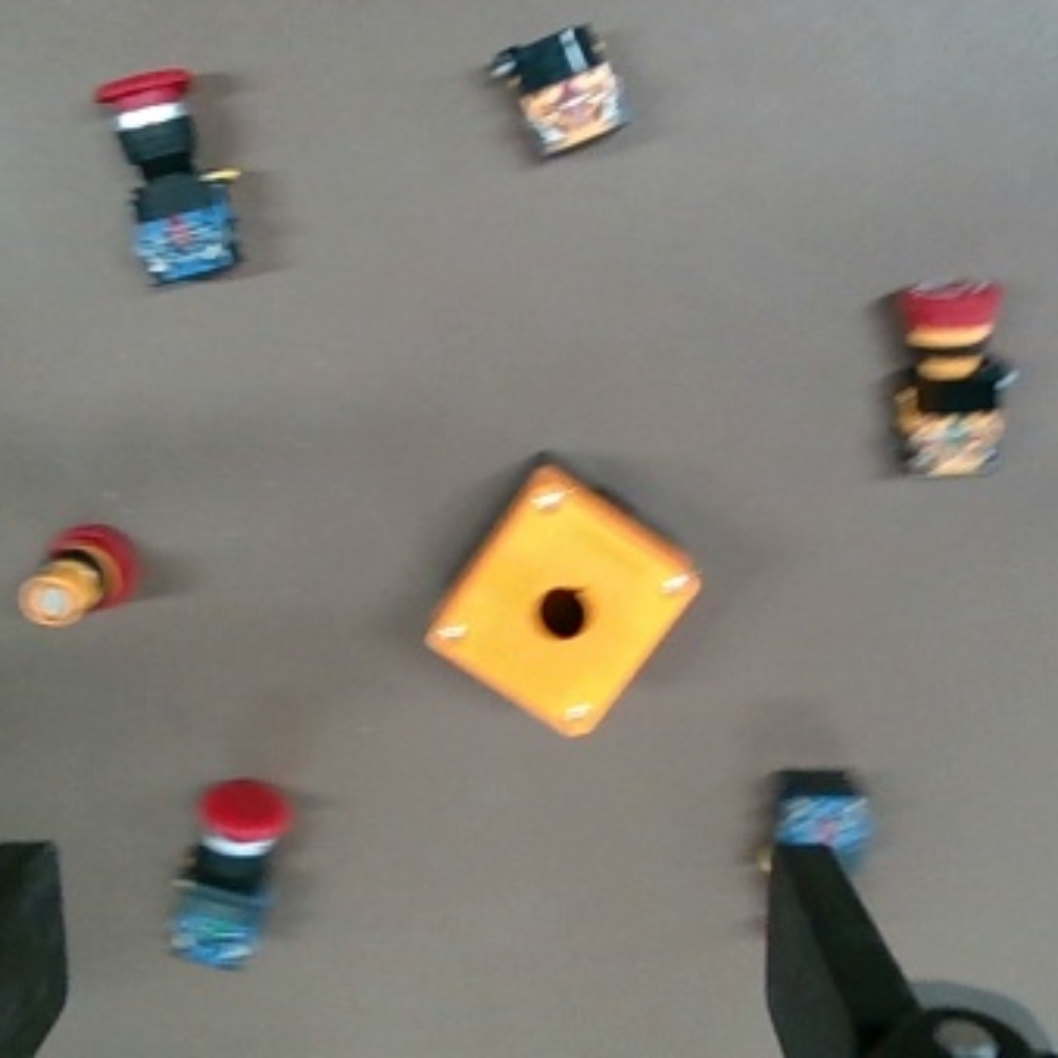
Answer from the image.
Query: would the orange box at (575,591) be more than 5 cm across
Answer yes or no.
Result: yes
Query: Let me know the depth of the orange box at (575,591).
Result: around 46.4 cm
